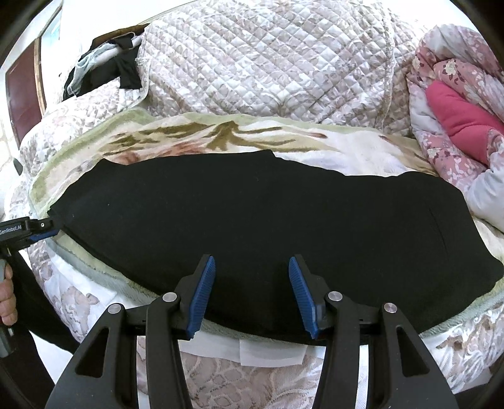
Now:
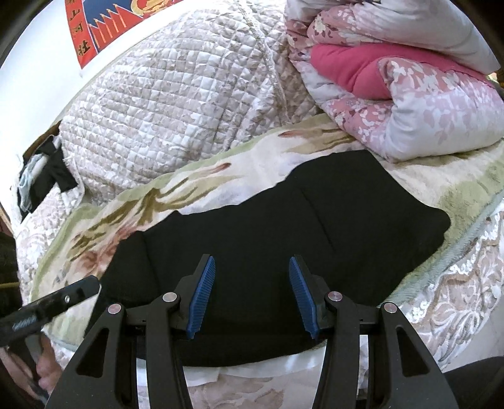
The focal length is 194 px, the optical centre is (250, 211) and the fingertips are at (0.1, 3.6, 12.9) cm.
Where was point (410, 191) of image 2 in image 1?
[482, 239]
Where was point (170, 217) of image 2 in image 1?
[260, 153]
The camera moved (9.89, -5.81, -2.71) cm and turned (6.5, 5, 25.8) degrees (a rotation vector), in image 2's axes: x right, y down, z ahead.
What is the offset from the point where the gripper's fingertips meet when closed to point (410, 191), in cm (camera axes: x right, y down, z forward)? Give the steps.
Match in image 1: (482, 239)
Lens distortion: too large to triangulate
Estimated depth ≈ 16.2 cm
Right of the camera ≈ 18.0 cm
Down from the camera ≈ -2.2 cm
Offset = (right, down, depth) - fingertips = (18.0, -2.2, 16.2) - (0.1, 3.6, 12.9) = (17.9, -5.8, 3.3) cm
Between the fingers? no
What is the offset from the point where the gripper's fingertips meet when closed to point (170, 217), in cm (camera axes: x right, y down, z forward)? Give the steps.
Match in image 1: (260, 153)
Lens distortion: too large to triangulate
Estimated depth ≈ 30.4 cm
Right of the camera ≈ -13.3 cm
Down from the camera ≈ 1.0 cm
Offset = (right, down, depth) - fingertips = (-13.3, 1.0, 30.4) - (0.1, 3.6, 12.9) = (-13.4, -2.6, 17.5) cm
Between the fingers? no
